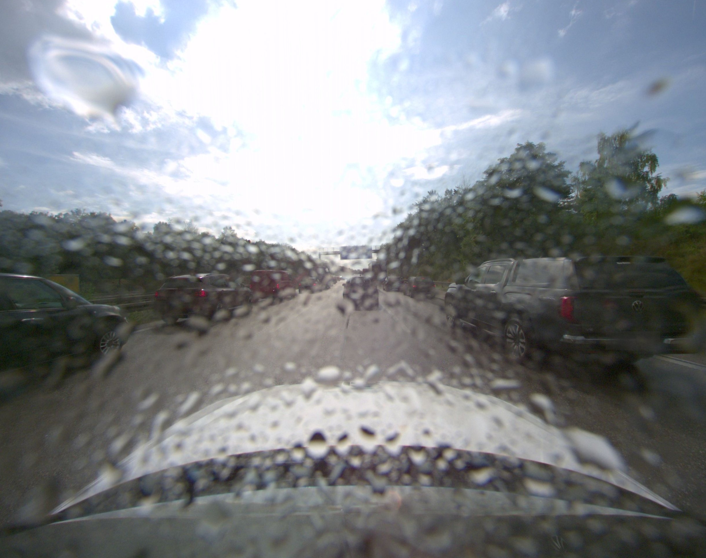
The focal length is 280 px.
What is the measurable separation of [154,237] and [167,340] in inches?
3464

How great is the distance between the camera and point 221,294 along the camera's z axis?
10031 millimetres

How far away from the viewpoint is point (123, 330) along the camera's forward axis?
5612 millimetres

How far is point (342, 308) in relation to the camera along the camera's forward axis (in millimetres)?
13245

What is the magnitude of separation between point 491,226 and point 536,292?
2432 cm

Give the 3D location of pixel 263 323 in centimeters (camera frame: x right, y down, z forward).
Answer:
(-292, 145, 928)

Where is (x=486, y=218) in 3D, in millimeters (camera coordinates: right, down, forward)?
(12480, -5601, 26191)

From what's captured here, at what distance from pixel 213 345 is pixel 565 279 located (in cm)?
670

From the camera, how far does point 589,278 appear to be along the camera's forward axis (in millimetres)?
3742

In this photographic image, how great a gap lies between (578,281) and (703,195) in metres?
41.3

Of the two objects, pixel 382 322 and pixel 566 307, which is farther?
pixel 382 322

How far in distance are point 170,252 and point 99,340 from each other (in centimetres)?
8251

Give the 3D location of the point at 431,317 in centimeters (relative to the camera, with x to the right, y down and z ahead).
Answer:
(278, 133, 994)

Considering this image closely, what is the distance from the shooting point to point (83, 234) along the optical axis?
5197cm

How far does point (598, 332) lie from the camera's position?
12.1 feet

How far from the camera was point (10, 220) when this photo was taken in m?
47.3

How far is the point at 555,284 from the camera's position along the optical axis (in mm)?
4016

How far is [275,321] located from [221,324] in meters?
1.73

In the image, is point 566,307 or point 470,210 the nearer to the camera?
point 566,307

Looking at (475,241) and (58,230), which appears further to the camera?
(58,230)

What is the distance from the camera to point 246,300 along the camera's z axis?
12106 millimetres

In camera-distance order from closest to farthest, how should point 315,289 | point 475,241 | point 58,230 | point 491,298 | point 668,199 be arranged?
point 491,298
point 315,289
point 475,241
point 668,199
point 58,230

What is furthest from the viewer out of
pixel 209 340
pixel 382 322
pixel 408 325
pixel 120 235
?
pixel 120 235
